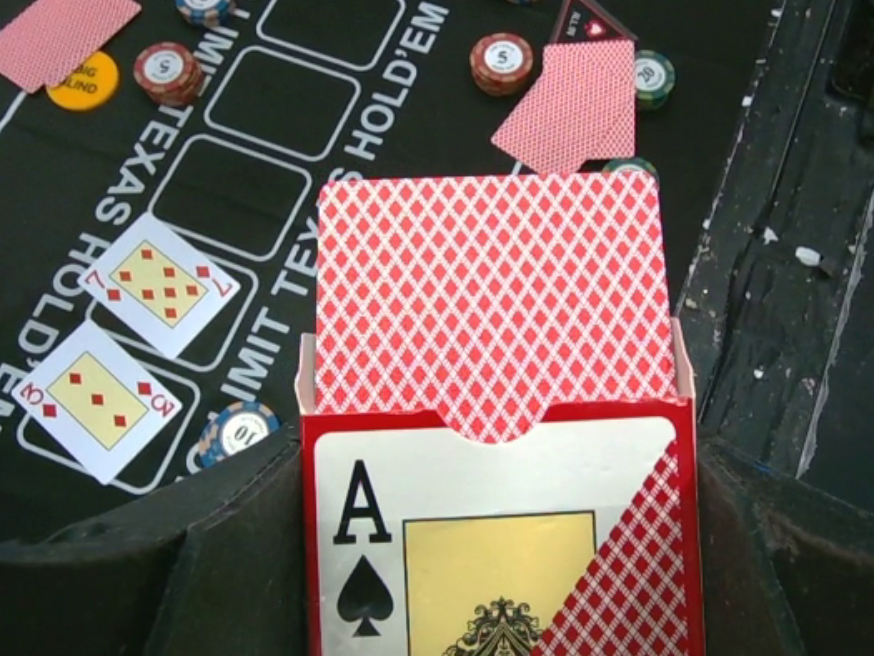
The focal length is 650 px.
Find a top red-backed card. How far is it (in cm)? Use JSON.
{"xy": [486, 300], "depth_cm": 11.4}
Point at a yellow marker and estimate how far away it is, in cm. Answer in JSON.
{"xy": [92, 84], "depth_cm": 45.3}
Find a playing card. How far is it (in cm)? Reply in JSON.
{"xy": [95, 400], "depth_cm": 39.4}
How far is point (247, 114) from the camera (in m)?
0.452
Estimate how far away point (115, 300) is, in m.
0.412
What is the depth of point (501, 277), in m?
0.115
